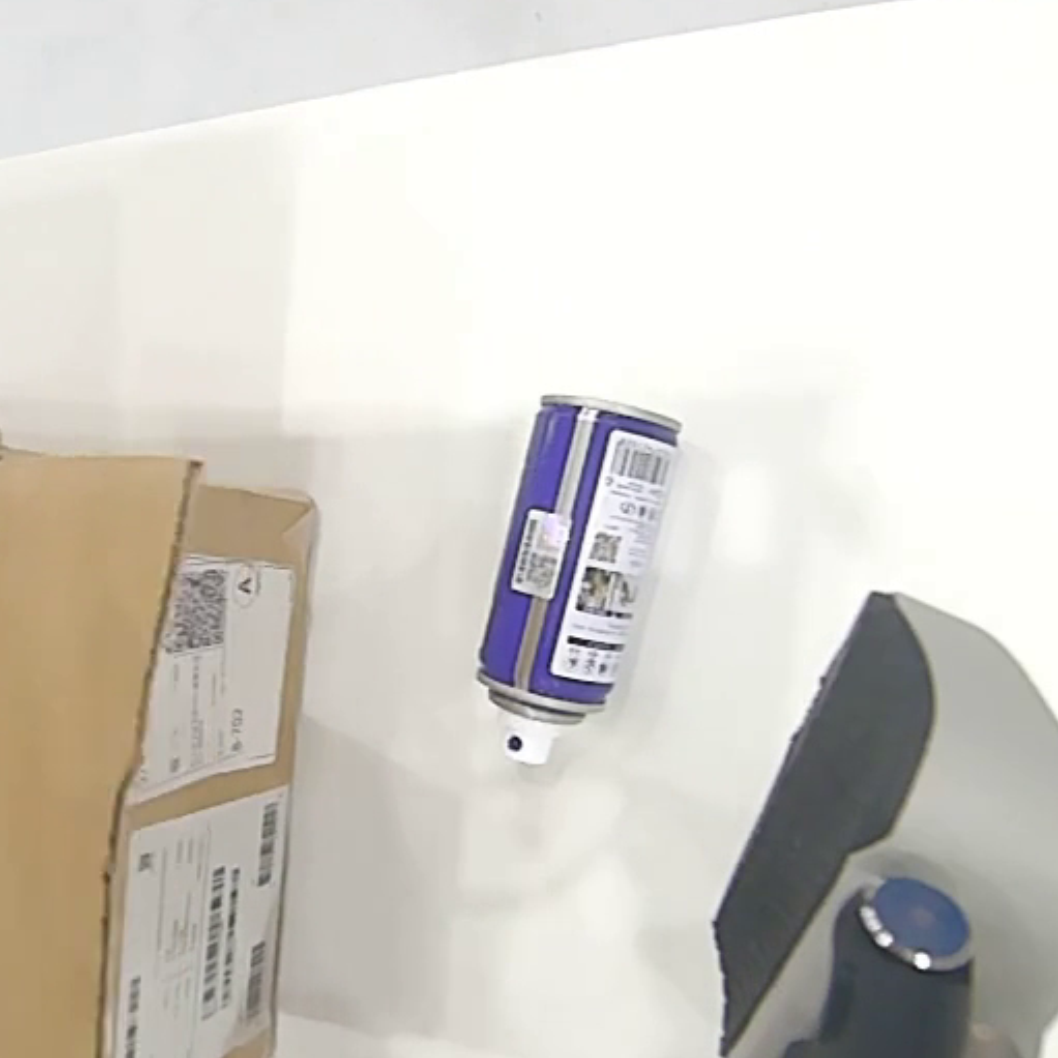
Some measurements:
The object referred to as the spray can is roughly 12 cm long.
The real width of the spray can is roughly 5 cm.
